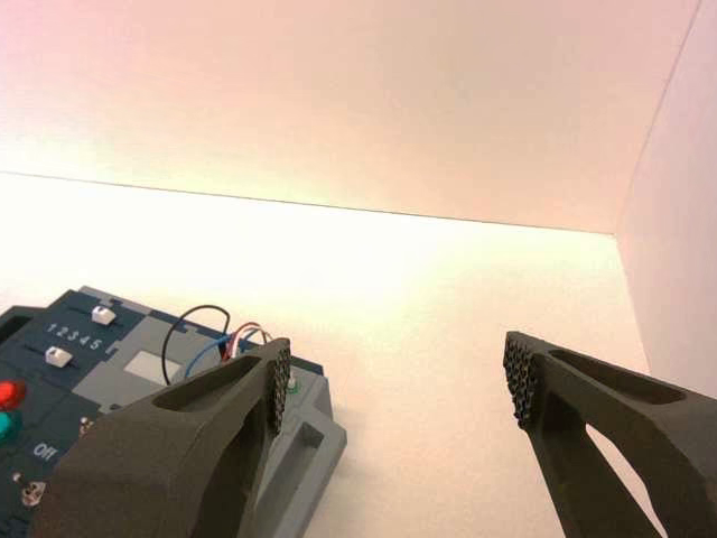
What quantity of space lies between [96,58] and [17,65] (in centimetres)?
14.5

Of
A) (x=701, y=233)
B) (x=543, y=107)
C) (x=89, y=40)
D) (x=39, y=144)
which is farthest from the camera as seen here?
(x=39, y=144)

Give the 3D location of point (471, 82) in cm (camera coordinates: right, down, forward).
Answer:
(14.4, -23.8, 60.4)

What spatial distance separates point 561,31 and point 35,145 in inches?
33.30

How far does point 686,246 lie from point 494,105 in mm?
281

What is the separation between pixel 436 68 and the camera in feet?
1.978

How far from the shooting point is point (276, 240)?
72.5 centimetres

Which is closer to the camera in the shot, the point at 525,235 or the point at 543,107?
the point at 543,107

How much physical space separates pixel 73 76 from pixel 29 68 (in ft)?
0.237

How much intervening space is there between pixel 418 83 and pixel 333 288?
0.291 m

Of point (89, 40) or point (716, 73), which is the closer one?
point (716, 73)

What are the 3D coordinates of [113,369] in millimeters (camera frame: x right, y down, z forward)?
(-228, 94, 446)

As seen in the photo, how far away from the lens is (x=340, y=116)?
67.1 centimetres

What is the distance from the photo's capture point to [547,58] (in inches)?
22.36

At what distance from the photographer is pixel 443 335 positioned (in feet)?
1.879

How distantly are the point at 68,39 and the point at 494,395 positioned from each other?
2.463 ft

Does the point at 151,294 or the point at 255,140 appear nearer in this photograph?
the point at 151,294

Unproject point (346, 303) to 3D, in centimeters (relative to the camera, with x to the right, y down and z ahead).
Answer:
(-1.5, 4.4, 61.8)

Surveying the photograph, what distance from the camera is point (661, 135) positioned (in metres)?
0.567

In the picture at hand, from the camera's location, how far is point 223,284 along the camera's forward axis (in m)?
0.654

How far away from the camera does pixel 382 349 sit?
1.839 feet

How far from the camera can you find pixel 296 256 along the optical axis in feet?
2.282

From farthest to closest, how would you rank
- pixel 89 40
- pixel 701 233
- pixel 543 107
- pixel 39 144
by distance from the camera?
pixel 39 144 → pixel 89 40 → pixel 543 107 → pixel 701 233
